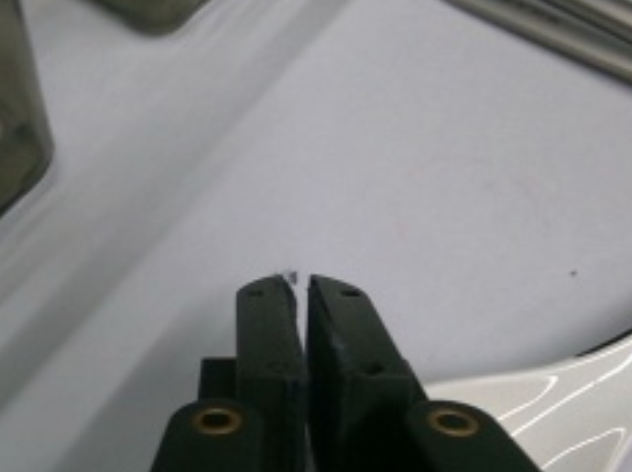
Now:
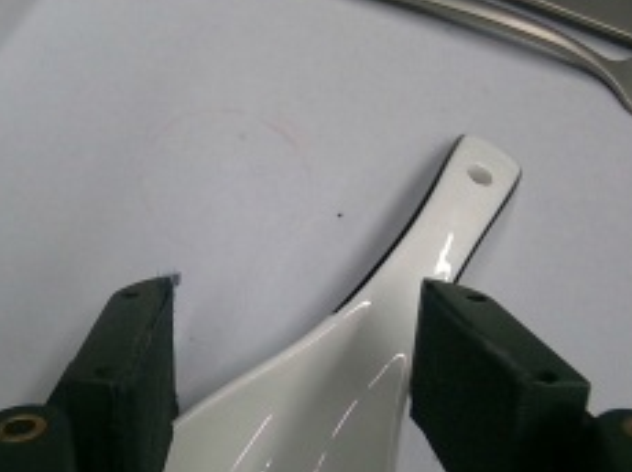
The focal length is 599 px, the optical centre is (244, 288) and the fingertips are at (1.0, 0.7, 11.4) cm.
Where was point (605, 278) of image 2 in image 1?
out of view
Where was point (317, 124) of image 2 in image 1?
[558, 187]
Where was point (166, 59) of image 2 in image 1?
[424, 104]
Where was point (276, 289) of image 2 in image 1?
[511, 325]
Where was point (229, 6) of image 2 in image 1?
[483, 67]
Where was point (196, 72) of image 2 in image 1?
[450, 121]
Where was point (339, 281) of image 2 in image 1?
[577, 331]
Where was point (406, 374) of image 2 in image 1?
[621, 449]
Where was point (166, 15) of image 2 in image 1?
[426, 65]
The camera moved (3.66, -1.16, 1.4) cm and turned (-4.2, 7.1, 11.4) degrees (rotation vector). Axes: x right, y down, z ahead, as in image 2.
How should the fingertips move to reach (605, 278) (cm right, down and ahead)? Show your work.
In image 1: out of view, so can't triangulate
Estimated depth ≈ 14.2 cm
Right of the camera = (x - centre x) * depth / focal length = (605 - 244) * 14.2 / 599 = 8.6 cm
Down from the camera = (y - centre y) * depth / focal length = (278 - 288) * 14.2 / 599 = -0.2 cm
From the fingertips = (right, down, depth) - fingertips = (8.6, -0.2, 14.2) - (1.0, 0.7, 11.4) = (7.6, -0.9, 2.8) cm
Between the fingers? no
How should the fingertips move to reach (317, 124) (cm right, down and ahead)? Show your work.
In image 1: (558, 187)
Lens distortion: small
Corrected for the turn = (558, 187) rotated by (4.2, -7.1, -11.4) degrees = (445, 97)
Parallax in x = 445 - 317 = 128 px
Pixels from centre = 445 - 244 = 201 px
Depth = (focal length * move right - pixels from centre * move ahead) / parallax = (599 * 3.66 - 201 * 1.4) / 128 = (2192.34 - 281.4) / 128 = 1910.94 / 128 = 14.9 cm
Right of the camera = (x - centre x) * depth / focal length = (317 - 244) * 14.9 / 599 = 1.8 cm
Down from the camera = (y - centre y) * depth / focal length = (124 - 288) * 14.9 / 599 = -4.1 cm
From the fingertips = (right, down, depth) - fingertips = (1.8, -4.1, 14.9) - (1.0, 0.7, 11.4) = (0.8, -4.8, 3.5) cm
Between the fingers? no
